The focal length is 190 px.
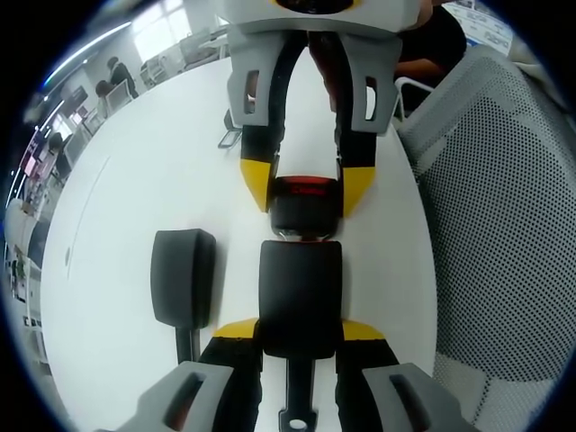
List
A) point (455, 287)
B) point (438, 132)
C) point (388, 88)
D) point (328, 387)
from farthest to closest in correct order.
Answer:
point (438, 132) → point (455, 287) → point (328, 387) → point (388, 88)

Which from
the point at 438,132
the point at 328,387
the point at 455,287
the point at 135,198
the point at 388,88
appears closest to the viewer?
the point at 388,88

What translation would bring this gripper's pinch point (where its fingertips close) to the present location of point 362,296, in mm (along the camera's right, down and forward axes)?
(45, -9, 13)

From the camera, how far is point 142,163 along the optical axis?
7.98 inches

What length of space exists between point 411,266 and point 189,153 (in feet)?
0.869

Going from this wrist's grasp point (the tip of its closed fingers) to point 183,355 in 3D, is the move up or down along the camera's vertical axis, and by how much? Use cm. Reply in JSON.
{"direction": "down", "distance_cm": 3.9}

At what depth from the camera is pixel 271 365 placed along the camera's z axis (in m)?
0.112

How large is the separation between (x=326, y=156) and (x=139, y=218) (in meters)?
0.218

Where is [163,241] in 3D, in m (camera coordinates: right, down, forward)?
(-0.105, 0.010, 0.124)

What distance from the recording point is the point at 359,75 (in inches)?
3.08

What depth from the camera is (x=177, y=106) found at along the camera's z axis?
262 mm

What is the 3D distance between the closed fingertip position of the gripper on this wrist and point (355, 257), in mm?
61

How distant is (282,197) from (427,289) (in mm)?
138

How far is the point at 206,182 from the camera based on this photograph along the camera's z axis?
175 mm

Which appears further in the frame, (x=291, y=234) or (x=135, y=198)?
(x=135, y=198)

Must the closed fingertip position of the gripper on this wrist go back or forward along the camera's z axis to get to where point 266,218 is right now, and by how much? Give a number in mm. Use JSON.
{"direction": "forward", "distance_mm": 40}

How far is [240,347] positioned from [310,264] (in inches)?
2.30

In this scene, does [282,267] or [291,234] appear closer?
[282,267]

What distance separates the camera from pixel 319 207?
0.130 m

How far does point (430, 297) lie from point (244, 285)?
0.151 meters

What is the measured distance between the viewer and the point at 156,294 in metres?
0.113

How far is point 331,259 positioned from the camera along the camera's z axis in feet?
0.349

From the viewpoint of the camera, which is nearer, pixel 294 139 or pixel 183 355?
pixel 183 355

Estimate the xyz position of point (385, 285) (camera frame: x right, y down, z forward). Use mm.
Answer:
(68, 43, 130)

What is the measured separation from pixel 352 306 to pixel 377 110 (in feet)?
0.431

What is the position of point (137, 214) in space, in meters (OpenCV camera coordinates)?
(-0.187, -0.017, 0.167)

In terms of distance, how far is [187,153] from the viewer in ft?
0.644
